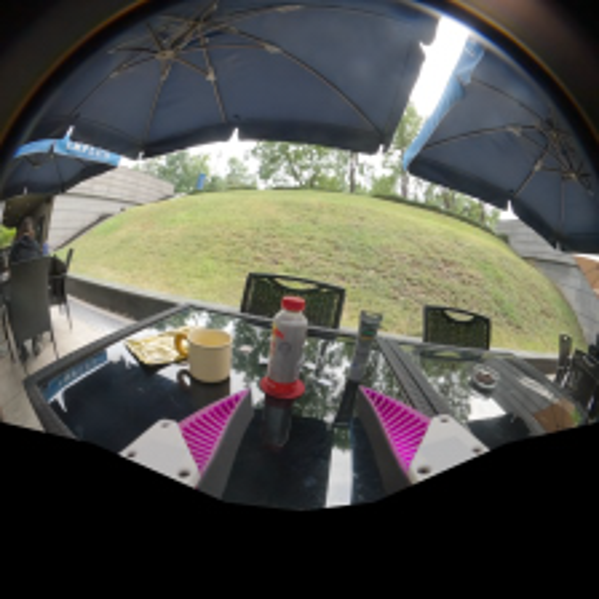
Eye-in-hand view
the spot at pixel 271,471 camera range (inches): 9.2
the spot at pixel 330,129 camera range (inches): 55.4
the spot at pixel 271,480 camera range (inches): 8.7
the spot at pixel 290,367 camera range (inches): 16.1
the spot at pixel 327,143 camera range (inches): 56.9
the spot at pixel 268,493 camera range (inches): 7.8
